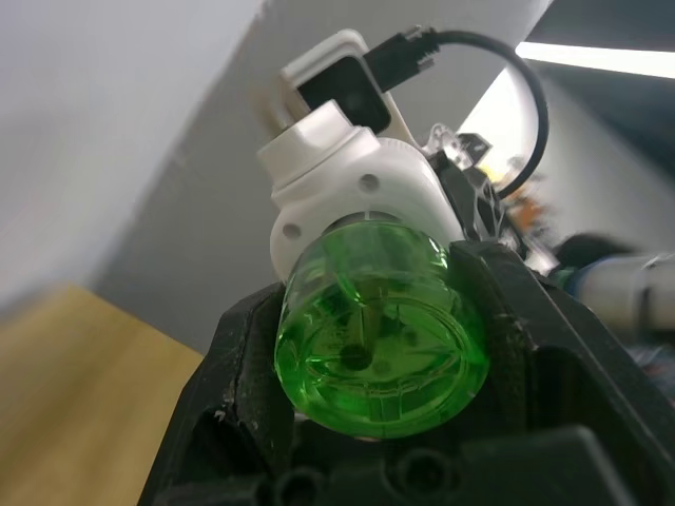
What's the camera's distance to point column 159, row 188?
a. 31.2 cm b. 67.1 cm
b
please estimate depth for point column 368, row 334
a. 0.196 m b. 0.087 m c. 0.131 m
b
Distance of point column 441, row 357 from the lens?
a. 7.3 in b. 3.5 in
b
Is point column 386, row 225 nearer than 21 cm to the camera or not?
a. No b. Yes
b
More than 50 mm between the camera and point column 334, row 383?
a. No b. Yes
b
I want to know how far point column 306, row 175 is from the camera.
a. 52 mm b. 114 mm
b
